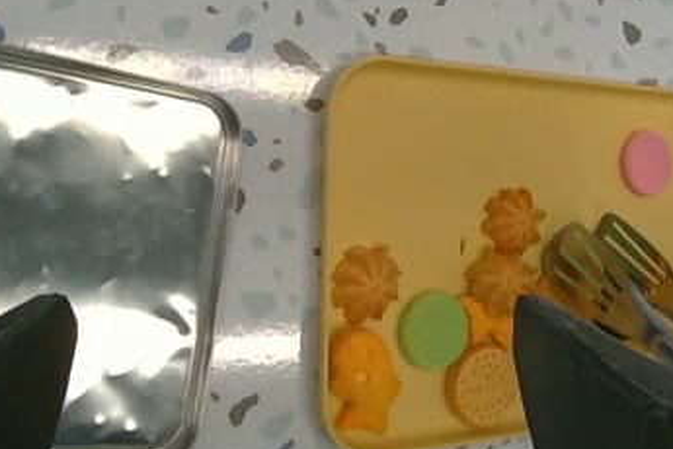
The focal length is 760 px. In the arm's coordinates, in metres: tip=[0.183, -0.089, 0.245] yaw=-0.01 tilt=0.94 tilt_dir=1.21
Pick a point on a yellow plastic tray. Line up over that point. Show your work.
Yellow plastic tray: pixel (426, 139)
Going straight down, the gripper lands at: (98, 244)
Gap right in the picture ≈ 0.183 m
Gap up in the picture ≈ 0.057 m
Picture right, in the arm's axes = (cos(yaw), sin(yaw)) = (cos(-0.01), sin(-0.01)) = (1.000, -0.010)
Picture up, in the arm's axes = (-sin(yaw), cos(yaw)) = (0.010, 1.000)
Move = gap right × picture right + gap up × picture up = 0.183 × (1.000, -0.010) + 0.057 × (0.010, 1.000) = (0.184, 0.055) m
New position = tip + move = (0.183, -0.089) + (0.184, 0.055) = (0.367, -0.034) m
Distance to move = √(0.184² + 0.055²) = 0.192 m
Lined up before the move (within 0.02 m)? 0.192 ≥ 0.02, so no
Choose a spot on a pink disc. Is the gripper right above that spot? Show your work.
Pink disc: pixel (646, 163)
Going straight down, the gripper lands at: (98, 244)
Gap right in the picture ≈ 0.359 m
Gap up in the picture ≈ 0.048 m
Picture right, in the arm's axes = (cos(yaw), sin(yaw)) = (cos(-0.01), sin(-0.01)) = (1.000, -0.010)
Picture up, in the arm's axes = (-sin(yaw), cos(yaw)) = (0.010, 1.000)
Move = gap right × picture right + gap up × picture up = 0.359 × (1.000, -0.010) + 0.048 × (0.010, 1.000) = (0.359, 0.044) m
New position = tip + move = (0.183, -0.089) + (0.359, 0.044) = (0.542, -0.045) m
Distance to move = √(0.359² + 0.044²) = 0.362 m
Lined up (within 0.02 m)? 0.362 ≥ 0.02, so no
